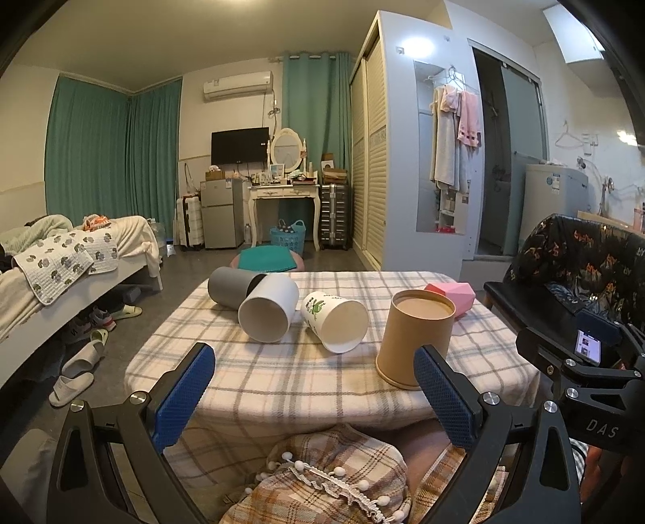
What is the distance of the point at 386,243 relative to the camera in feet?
4.968

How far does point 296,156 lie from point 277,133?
380 mm

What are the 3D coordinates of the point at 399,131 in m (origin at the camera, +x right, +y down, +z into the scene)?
(0.518, -0.880, 1.255)

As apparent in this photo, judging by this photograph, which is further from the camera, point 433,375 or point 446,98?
point 446,98

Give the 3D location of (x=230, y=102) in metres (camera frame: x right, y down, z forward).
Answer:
(-1.056, -2.204, 2.455)

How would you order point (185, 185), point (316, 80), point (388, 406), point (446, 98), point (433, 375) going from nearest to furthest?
point (433, 375) < point (388, 406) < point (446, 98) < point (316, 80) < point (185, 185)

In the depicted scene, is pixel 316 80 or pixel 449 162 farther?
pixel 316 80

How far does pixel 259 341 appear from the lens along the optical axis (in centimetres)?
33.6

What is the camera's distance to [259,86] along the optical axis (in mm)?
2312

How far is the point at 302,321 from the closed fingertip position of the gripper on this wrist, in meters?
0.263

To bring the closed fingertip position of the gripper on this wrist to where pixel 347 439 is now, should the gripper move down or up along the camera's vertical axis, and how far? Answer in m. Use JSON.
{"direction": "down", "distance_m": 0.129}

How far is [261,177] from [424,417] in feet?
9.361

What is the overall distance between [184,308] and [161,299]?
1.438 meters

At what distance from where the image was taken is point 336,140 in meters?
2.644

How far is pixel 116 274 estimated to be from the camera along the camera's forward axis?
115.0cm

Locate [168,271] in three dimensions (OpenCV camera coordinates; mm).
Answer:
(-1412, -48, 2121)

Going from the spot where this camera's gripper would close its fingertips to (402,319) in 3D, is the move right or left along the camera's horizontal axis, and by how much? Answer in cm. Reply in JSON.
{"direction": "right", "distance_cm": 8.8}

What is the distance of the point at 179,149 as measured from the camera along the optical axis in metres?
2.681

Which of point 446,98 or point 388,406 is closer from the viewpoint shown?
point 388,406

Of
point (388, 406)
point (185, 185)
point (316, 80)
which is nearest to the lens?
point (388, 406)

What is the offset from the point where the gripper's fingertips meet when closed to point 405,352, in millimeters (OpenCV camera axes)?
(95, 44, 106)

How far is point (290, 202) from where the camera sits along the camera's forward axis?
9.033 ft

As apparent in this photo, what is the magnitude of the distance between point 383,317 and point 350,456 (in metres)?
0.243

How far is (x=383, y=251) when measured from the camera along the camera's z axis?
1.548 meters

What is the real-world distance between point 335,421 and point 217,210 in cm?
278.1

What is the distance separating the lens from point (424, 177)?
137.6 cm

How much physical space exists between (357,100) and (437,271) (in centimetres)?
195.2
